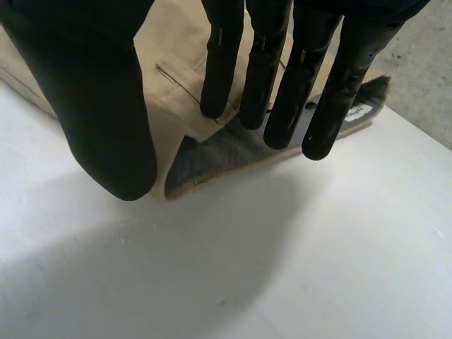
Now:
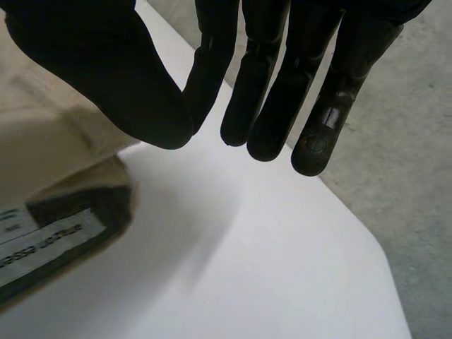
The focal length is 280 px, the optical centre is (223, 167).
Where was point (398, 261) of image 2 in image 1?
out of view
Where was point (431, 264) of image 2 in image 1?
out of view
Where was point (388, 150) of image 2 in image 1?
out of view
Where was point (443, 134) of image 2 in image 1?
out of view
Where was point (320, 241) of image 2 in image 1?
out of view
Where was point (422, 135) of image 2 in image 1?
out of view
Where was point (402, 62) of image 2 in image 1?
out of view
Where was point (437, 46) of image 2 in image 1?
out of view
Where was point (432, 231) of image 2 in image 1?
out of view
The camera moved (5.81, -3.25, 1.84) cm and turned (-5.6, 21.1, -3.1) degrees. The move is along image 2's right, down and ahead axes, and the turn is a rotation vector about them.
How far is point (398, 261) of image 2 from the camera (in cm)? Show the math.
Match in image 1: out of view, so can't triangulate
Estimated depth: about 57.5 cm
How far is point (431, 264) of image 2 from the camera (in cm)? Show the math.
Match in image 1: out of view, so can't triangulate
Estimated depth: about 55.6 cm
